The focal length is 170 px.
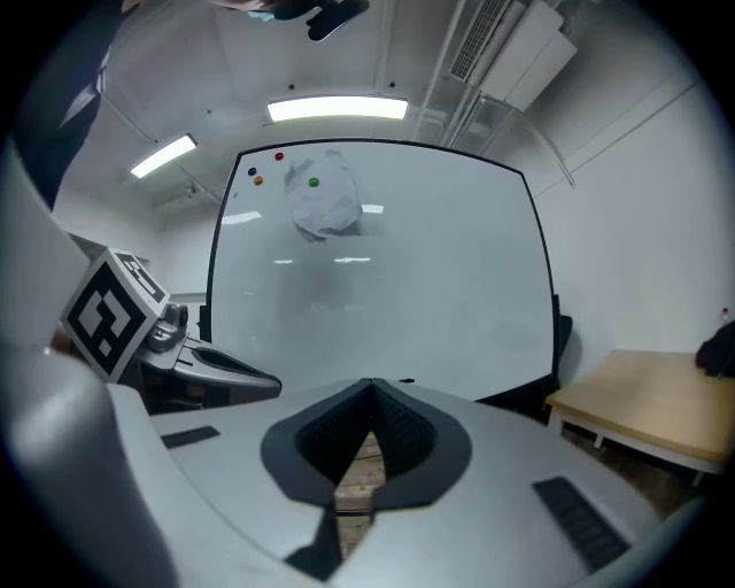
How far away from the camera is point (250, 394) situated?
12.2 centimetres

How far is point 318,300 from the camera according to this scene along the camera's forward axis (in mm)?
436

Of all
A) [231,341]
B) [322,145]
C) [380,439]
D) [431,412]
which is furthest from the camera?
[322,145]

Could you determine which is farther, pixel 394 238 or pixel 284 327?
pixel 394 238

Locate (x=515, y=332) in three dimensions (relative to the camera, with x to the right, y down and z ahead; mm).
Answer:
(479, 126, 467)

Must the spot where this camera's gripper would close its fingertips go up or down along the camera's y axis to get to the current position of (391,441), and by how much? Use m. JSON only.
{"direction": "down", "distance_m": 0.029}

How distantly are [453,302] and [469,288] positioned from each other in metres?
0.070

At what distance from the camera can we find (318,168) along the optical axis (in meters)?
0.469

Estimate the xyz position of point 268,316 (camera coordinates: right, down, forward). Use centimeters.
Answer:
(-27.2, 5.9, 42.0)

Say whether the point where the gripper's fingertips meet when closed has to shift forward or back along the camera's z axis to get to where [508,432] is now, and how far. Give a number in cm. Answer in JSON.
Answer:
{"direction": "back", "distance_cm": 6.4}

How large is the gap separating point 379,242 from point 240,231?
422 mm

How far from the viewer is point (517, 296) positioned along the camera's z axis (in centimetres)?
48.1

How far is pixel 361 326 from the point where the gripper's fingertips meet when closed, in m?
0.332

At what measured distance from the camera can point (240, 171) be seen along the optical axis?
1.486 feet

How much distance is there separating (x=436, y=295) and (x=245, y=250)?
0.564 metres

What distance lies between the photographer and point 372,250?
0.460 meters

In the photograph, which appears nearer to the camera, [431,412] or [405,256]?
[431,412]

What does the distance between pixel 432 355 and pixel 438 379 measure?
0.241 feet

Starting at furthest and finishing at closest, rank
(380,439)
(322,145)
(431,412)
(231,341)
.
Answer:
(322,145) > (231,341) > (380,439) > (431,412)

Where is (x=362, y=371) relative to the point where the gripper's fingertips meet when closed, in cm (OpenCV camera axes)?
(-1.3, 14.6, 31.8)

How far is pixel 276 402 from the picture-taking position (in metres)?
0.068

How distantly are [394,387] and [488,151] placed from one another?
2.690m

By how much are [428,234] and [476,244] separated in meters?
0.165

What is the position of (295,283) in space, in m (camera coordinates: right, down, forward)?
(-0.197, -0.030, 0.435)

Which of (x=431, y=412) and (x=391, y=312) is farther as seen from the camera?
(x=391, y=312)

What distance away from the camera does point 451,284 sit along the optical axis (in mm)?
467

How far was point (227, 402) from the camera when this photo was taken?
0.107 meters
